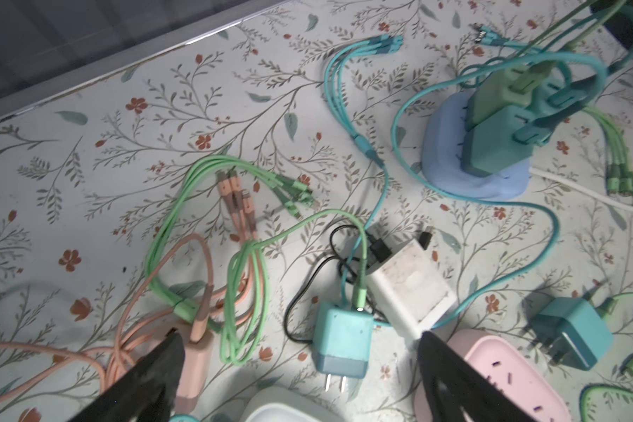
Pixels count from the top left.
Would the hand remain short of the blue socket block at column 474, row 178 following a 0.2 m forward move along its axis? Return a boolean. False
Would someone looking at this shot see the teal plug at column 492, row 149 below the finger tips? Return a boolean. False
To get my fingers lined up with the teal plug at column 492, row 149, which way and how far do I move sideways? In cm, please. 16.0 to the right
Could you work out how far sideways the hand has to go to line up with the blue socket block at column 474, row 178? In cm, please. 16.9 to the right
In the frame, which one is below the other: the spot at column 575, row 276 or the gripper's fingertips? The gripper's fingertips
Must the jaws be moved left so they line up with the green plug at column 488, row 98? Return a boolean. False
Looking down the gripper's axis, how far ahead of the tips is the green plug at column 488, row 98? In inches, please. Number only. 6.6
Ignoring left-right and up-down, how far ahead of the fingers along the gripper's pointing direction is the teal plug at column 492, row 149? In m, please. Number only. 0.131
